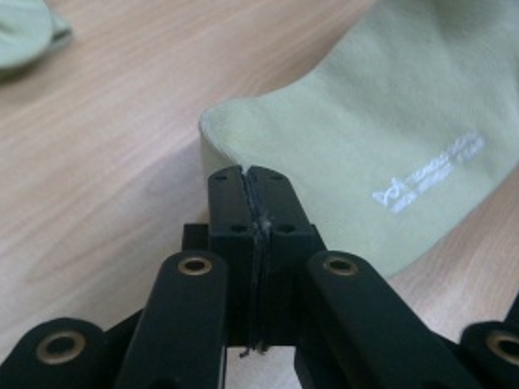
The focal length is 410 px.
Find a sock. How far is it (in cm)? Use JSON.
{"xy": [461, 73], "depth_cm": 13.8}
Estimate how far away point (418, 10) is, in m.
0.144
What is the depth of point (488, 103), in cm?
13.3
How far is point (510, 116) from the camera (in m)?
0.130
